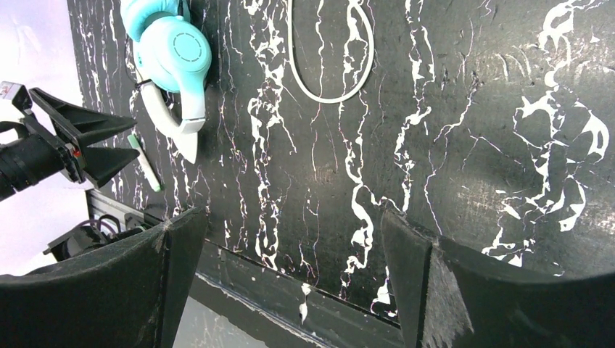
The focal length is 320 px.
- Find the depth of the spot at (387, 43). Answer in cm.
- 26.9 cm
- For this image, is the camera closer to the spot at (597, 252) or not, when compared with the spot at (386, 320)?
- yes
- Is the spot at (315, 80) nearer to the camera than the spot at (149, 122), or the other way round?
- the spot at (315, 80)
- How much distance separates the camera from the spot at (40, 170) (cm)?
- 39.5 cm
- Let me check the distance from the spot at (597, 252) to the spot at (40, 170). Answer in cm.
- 56.8 cm
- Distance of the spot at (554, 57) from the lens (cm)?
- 20.3 cm
